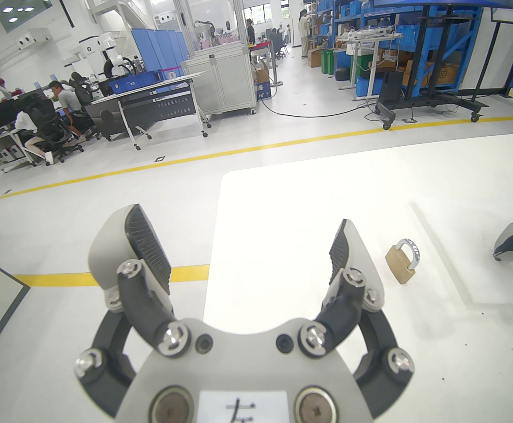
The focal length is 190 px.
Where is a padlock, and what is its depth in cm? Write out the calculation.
Pixel: (402, 263)
Endpoints: (394, 245), (414, 273)
Apparent size = sqrt((414 - 394)^2 + (273 - 245)^2) = 34 px
Actual size ≈ 4.2 cm
Depth = focal length * actual size / apparent size = 190 * 4.2 / 34 = 23.5 cm
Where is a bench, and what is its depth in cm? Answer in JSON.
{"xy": [301, 200], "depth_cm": 40.3}
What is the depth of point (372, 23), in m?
2.899
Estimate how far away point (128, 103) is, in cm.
246.7
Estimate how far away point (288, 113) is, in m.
2.703
